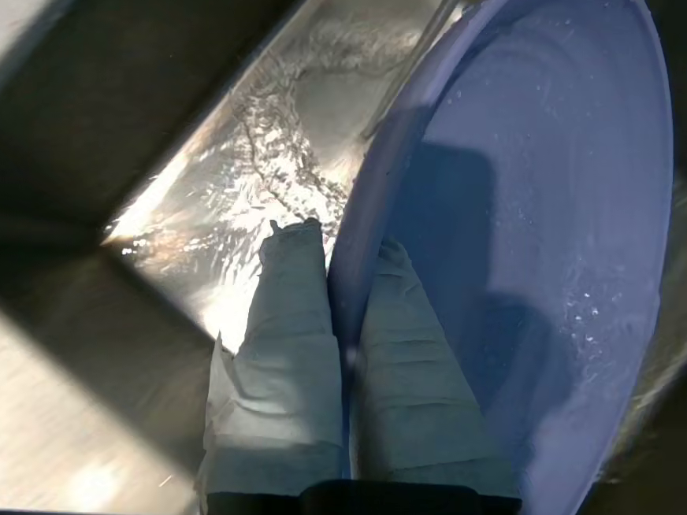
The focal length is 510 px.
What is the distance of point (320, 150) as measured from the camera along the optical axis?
469 millimetres

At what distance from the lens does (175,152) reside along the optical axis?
44.9 cm

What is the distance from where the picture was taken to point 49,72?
0.264 meters

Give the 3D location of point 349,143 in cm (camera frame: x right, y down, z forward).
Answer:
(0.3, -10.4, 47.2)

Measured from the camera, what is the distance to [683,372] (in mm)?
479

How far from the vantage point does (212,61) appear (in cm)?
41.9

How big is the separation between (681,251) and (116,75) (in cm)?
49.5

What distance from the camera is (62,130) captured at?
30.5 cm

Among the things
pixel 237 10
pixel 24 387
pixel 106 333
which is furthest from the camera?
pixel 237 10

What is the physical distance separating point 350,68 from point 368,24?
0.045 meters

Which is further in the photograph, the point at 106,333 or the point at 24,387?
the point at 106,333

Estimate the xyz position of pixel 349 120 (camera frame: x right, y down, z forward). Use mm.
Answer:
(3, -126, 473)

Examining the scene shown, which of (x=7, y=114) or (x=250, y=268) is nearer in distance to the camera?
(x=7, y=114)

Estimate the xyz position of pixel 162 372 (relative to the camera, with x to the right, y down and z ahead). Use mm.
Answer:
(-114, 73, 308)

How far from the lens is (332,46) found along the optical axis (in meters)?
0.473

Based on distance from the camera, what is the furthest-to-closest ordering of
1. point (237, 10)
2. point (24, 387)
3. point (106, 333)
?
point (237, 10) → point (106, 333) → point (24, 387)

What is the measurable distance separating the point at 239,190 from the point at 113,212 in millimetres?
113

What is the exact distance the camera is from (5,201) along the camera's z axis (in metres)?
0.299

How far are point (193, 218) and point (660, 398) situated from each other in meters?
0.446

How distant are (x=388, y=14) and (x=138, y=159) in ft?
0.864

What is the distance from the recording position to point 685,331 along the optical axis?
0.487 metres

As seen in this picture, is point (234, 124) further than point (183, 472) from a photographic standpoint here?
Yes

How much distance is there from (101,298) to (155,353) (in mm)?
61
